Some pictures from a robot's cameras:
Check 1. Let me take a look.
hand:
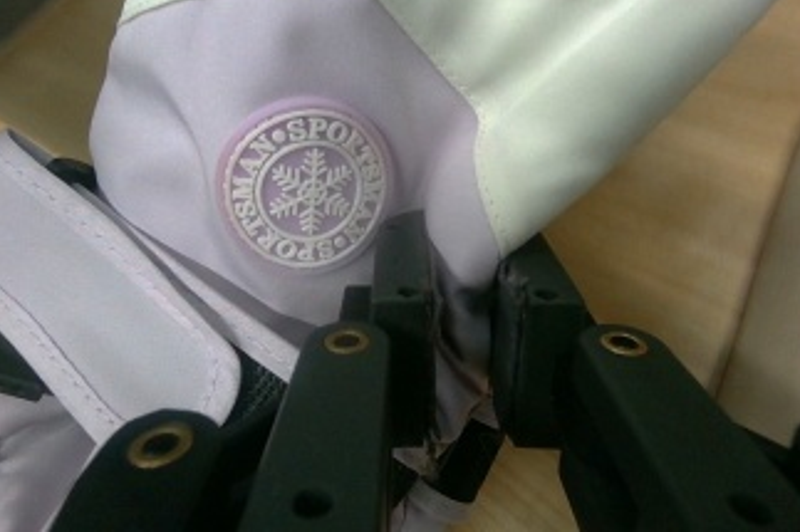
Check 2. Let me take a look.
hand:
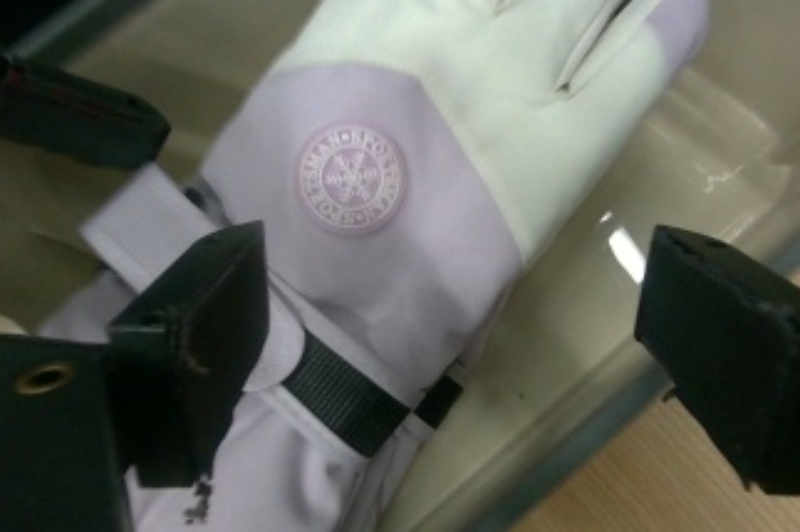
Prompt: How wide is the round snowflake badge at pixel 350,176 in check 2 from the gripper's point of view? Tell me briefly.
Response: Best guess: 2.7 centimeters.

